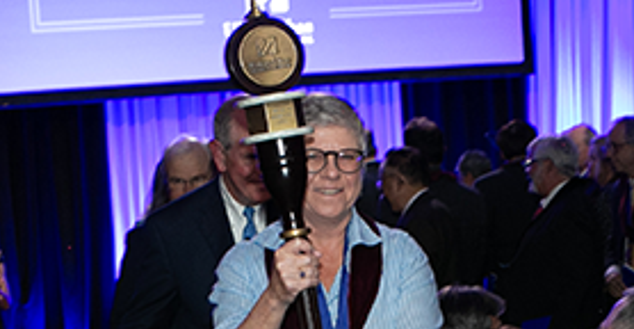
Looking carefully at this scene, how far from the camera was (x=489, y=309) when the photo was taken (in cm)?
346

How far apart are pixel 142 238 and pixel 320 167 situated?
0.80 metres

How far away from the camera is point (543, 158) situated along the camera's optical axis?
5.12m

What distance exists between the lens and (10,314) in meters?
7.88

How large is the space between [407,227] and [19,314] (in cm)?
397

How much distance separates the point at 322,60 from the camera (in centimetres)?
751

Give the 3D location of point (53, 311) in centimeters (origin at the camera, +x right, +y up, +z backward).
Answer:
(-197, -110, -797)

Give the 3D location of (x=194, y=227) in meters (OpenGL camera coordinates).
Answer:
(-0.27, -0.14, -2.31)

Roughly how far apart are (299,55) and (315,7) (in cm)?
628

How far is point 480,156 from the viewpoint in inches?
271

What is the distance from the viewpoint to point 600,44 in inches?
351

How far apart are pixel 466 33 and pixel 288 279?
6736 mm

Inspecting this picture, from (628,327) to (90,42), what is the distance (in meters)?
5.71

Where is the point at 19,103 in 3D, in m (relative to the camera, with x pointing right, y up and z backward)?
(-1.98, 0.40, -7.08)

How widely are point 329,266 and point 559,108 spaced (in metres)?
7.46

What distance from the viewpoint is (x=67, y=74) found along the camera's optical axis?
7.17m

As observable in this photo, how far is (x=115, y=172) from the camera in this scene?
8.08 meters

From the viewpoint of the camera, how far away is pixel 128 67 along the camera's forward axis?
7228mm
